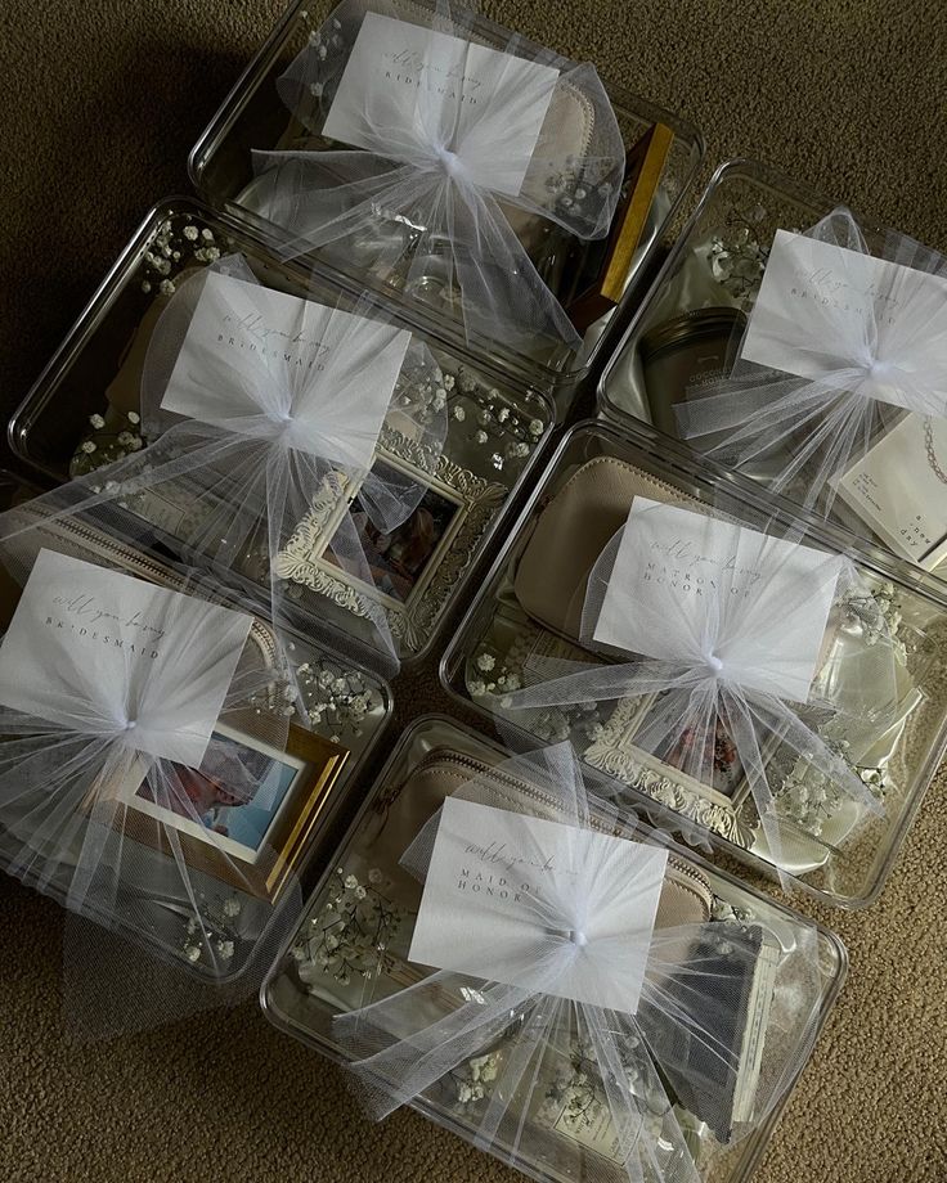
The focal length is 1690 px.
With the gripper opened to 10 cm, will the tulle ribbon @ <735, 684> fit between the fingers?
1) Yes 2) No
2) No
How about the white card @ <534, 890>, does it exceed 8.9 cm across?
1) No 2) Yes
2) Yes
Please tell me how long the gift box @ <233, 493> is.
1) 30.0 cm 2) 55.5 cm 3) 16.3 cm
1) 30.0 cm
